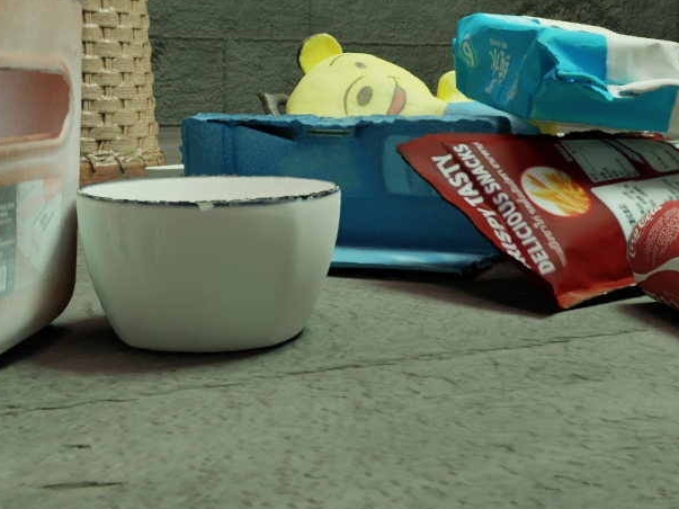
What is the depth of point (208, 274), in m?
0.424
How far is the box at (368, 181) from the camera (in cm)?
65.0
